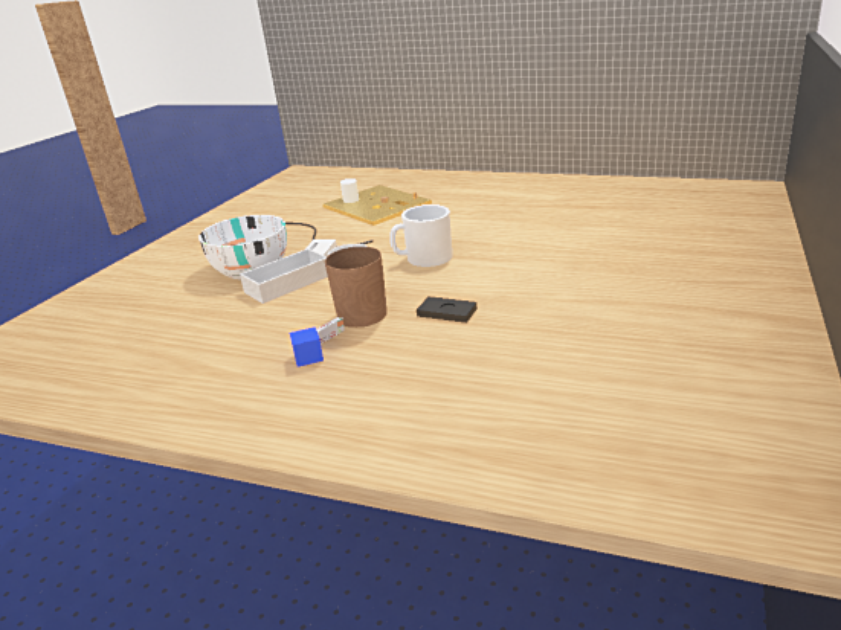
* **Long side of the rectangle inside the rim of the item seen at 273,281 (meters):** 0.13
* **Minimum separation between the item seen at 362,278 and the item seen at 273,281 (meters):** 0.13
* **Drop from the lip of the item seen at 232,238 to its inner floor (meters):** 0.08
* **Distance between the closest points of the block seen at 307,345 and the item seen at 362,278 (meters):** 0.07
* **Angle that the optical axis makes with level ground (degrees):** 29
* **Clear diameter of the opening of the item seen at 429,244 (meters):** 0.08
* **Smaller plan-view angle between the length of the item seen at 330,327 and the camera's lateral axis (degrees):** 47
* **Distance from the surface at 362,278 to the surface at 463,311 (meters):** 0.16
